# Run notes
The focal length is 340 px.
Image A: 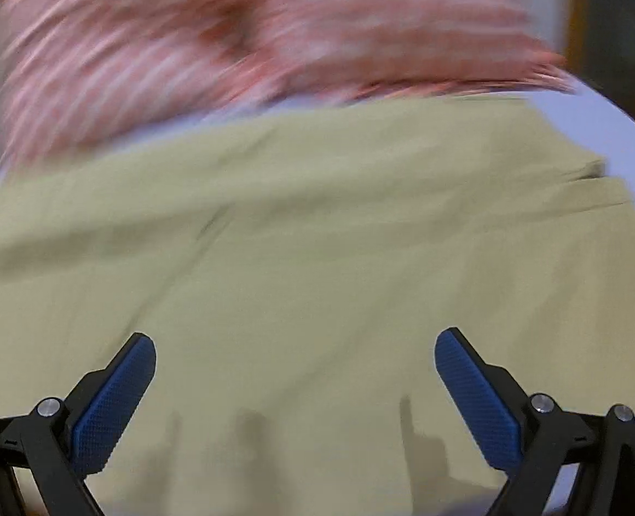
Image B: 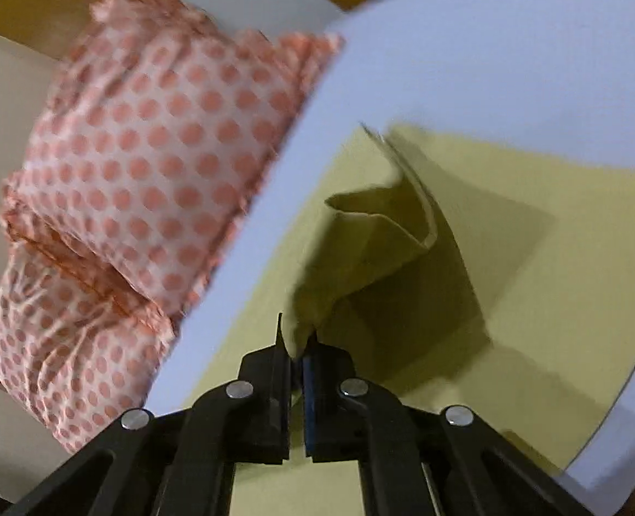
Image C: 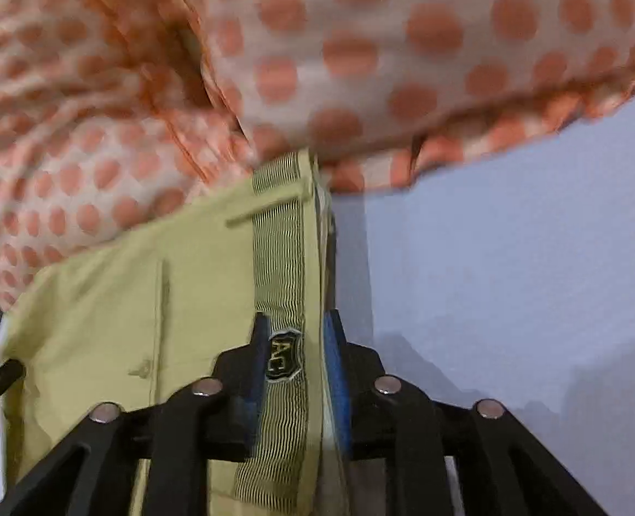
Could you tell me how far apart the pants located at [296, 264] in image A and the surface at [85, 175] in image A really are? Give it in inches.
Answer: approx. 11.9in
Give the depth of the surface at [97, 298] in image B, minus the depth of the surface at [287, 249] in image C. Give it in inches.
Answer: 13.8in
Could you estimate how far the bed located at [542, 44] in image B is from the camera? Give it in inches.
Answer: approx. 4.6in
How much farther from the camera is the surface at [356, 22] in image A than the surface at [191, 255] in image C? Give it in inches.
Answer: 4.8in
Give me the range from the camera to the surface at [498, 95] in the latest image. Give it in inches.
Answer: approx. 5.8in
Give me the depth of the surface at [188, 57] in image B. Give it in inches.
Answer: approx. 13.4in
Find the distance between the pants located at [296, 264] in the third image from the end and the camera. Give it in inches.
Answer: approx. 8.0in
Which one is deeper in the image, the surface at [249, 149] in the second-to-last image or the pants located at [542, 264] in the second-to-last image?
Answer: the surface at [249, 149] in the second-to-last image
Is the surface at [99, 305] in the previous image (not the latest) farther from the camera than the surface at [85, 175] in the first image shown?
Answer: yes
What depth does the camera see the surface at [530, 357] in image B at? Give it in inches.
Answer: approx. 3.5in
